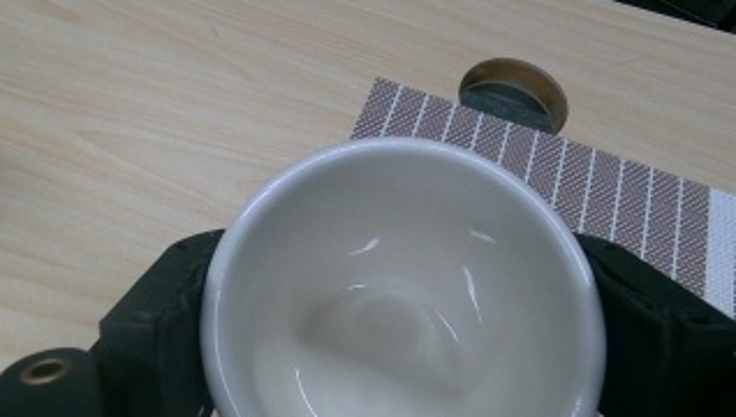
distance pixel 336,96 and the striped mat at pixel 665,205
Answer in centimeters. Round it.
Straight line: 15 cm.
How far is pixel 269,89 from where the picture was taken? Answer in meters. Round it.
0.23 m.
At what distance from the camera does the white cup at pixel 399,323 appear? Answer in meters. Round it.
It's roughly 0.10 m from the lens.
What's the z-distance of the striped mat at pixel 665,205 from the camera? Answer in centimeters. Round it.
The striped mat at pixel 665,205 sits about 21 cm away.
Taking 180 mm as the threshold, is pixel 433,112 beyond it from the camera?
yes
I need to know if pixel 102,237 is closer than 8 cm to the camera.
no
